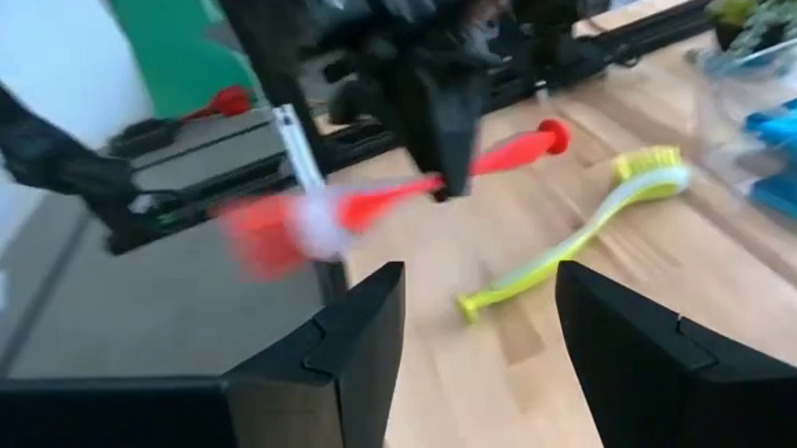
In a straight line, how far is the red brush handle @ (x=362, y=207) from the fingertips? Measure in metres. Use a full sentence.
From the fingertips, the distance to the red brush handle @ (x=362, y=207) comes to 0.124 metres.
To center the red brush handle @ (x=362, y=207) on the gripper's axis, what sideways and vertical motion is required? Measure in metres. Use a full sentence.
In the gripper's own frame, pointing the fingers straight at the red brush handle @ (x=362, y=207) calls for a shift of 0.052 metres left and 0.024 metres down.
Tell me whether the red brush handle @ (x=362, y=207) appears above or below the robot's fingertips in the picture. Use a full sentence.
The red brush handle @ (x=362, y=207) appears above the robot's fingertips in the picture.
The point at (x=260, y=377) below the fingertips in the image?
Yes.
